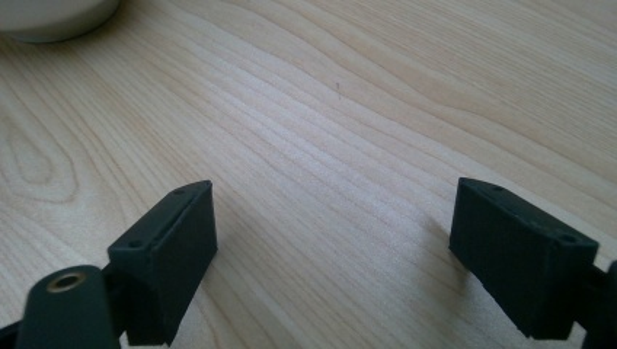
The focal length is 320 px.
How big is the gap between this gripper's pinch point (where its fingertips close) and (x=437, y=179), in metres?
0.039

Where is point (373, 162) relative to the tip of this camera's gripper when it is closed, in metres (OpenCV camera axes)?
(0.016, -0.011, 0.007)

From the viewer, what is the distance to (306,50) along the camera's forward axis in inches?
5.87

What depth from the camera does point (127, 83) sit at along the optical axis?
0.139 metres

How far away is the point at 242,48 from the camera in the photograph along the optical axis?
0.149 m

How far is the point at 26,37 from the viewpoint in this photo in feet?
0.470

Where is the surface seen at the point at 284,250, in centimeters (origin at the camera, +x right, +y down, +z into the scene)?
(-0.8, 2.5, 10.3)

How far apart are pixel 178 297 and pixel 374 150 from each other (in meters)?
0.084

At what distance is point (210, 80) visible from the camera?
0.139 m

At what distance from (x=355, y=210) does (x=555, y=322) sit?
60mm

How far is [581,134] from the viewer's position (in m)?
0.126

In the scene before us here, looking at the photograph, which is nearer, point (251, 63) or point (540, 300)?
point (540, 300)

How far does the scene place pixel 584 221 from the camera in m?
0.108

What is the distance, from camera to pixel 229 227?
0.106m

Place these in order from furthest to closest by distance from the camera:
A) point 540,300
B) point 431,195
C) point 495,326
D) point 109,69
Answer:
point 109,69, point 431,195, point 495,326, point 540,300

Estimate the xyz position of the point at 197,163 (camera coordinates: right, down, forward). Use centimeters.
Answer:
(-4.2, -0.4, 11.9)

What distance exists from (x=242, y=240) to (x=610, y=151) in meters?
0.143

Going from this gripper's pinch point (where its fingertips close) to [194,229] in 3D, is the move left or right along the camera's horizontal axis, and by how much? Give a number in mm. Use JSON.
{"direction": "left", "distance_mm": 36}

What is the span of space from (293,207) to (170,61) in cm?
9.3

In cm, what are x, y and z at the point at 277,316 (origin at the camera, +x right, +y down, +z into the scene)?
(-0.9, 4.2, 9.3)

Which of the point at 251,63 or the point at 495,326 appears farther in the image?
the point at 251,63

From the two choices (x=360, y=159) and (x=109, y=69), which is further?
(x=109, y=69)

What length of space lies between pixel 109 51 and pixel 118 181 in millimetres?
73

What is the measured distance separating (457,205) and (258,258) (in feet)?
0.202

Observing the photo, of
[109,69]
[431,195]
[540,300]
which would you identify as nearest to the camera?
[540,300]

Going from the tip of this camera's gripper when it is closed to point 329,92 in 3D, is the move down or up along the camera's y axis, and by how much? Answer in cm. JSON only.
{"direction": "up", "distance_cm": 4.2}

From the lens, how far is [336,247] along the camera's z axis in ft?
0.339
